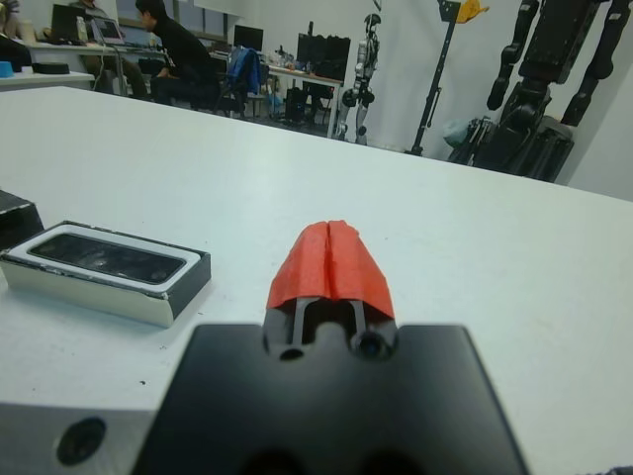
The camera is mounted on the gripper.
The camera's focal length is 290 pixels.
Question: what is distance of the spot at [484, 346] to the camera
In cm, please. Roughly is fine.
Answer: The depth is 19 centimetres.

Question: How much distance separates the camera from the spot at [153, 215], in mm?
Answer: Close to 261 millimetres.

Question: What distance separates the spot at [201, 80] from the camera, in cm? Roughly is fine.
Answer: It's 192 centimetres away.

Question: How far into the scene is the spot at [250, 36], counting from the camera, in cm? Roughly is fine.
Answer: Roughly 293 centimetres.

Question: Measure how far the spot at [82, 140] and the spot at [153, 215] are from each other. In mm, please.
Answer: My estimate is 245 millimetres.

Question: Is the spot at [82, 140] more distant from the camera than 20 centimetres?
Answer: Yes

